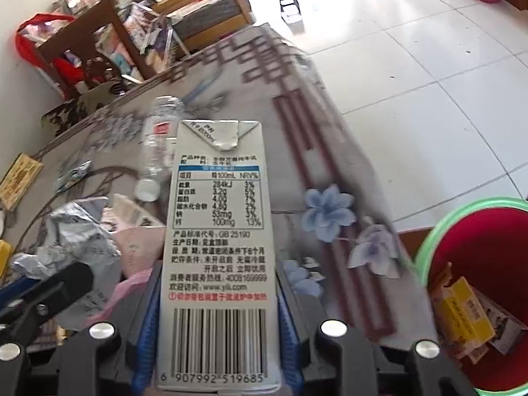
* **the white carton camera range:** 9.6 centimeters
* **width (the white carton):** 3.7 centimeters
